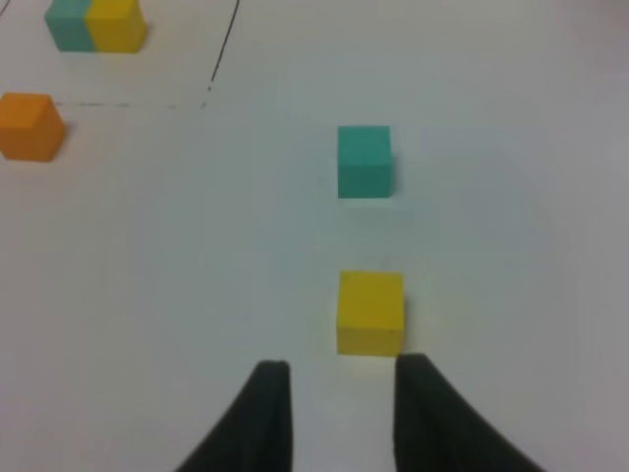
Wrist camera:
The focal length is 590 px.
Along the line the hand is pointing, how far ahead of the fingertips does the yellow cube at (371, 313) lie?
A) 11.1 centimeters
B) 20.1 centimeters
B
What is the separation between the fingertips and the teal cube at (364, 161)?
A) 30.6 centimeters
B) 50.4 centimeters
A
